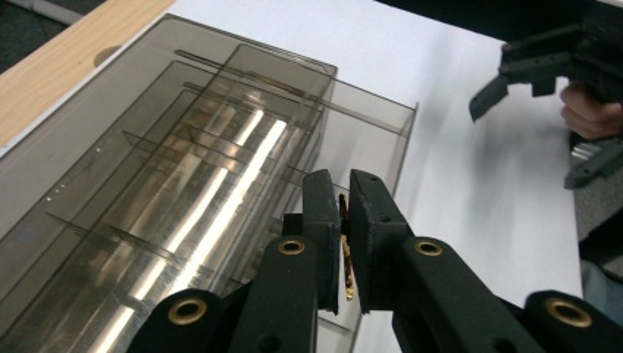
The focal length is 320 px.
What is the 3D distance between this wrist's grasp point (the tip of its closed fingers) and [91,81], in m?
0.172

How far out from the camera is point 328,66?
213 mm

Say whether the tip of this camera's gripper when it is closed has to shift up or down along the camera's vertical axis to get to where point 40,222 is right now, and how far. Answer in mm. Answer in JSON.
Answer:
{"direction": "down", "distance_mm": 20}

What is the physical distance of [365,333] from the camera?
0.234 meters

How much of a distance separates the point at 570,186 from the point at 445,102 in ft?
0.560

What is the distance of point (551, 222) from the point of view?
30.0 centimetres

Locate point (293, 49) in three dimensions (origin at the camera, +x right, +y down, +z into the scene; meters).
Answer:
(-0.022, -0.152, 0.379)

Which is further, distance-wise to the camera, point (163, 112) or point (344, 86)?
point (163, 112)

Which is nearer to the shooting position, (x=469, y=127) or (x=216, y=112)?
(x=216, y=112)

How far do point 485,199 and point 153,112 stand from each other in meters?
0.304

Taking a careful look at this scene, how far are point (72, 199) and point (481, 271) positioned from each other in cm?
31.0

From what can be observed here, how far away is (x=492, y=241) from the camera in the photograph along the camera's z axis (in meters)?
0.283

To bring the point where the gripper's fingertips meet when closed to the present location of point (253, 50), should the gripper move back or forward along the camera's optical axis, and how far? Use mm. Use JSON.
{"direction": "forward", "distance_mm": 103}

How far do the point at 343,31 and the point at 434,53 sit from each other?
119 mm

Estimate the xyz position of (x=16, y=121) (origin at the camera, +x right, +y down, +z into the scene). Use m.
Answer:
(-0.277, -0.052, 0.297)

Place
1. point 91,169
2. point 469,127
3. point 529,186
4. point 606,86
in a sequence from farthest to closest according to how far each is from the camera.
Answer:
point 469,127
point 529,186
point 606,86
point 91,169

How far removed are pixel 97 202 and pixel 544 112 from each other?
459mm

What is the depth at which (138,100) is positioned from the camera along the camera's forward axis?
9.03 inches

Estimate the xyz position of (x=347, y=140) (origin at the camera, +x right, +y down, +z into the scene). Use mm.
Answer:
(36, -37, 324)

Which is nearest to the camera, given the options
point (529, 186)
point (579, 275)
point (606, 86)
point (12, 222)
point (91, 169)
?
point (12, 222)

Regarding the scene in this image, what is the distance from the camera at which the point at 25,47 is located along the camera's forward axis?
1.132 metres

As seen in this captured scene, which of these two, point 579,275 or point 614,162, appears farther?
point 579,275

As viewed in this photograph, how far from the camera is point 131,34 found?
369 mm

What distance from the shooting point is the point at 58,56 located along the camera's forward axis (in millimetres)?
341

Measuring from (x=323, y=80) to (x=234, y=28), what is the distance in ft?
0.760

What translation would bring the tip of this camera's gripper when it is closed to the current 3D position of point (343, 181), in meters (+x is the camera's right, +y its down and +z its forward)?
(0.020, -0.003, 0.187)

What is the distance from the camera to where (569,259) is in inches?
11.13
